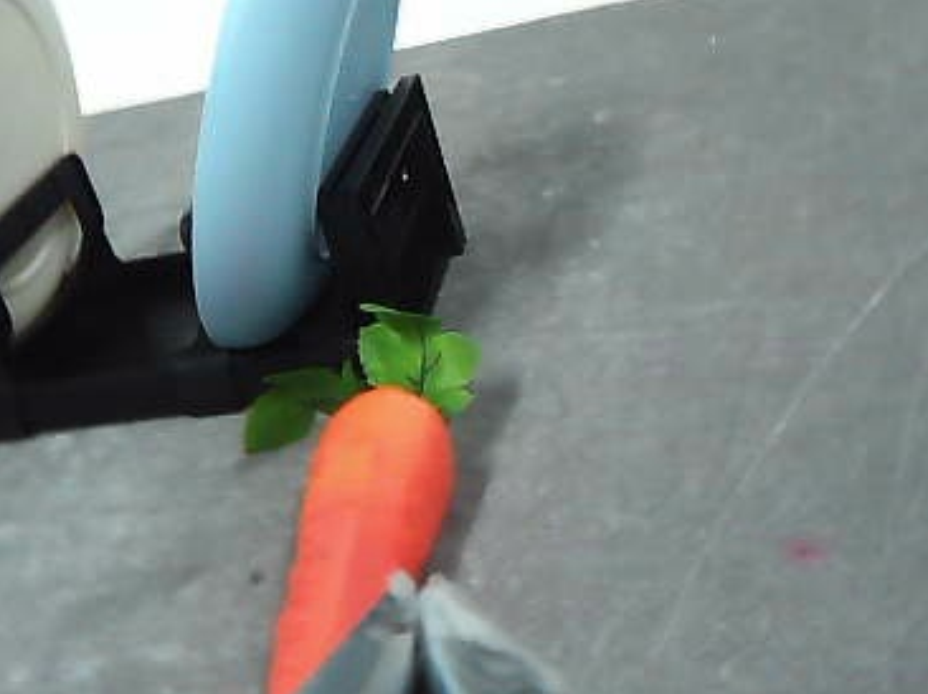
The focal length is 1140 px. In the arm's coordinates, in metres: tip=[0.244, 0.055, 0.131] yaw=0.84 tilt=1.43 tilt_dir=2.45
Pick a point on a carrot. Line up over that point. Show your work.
Carrot: at (363, 512)
Where the gripper would land: below the picture
Offset right in the picture: about -0.037 m
Offset up in the picture: about 0.149 m
Picture right, in the arm's axes = (cos(yaw), sin(yaw)) = (cos(0.84), sin(0.84)) = (0.667, 0.745)
Picture up, in the arm's axes = (-sin(yaw), cos(yaw)) = (-0.745, 0.667)
Move = offset right * picture right + offset up * picture up = -0.037 * (0.667, 0.745) + 0.149 * (-0.745, 0.667) = (-0.136, 0.072) m
Target = tip + move = (0.244, 0.055) + (-0.136, 0.072) = (0.108, 0.127) m
Length of the move = sqrt((-0.136)^2 + 0.072^2) = 0.154 m
Lined up before the move (within 0.02 m)? 0.154 >= 0.02, so no
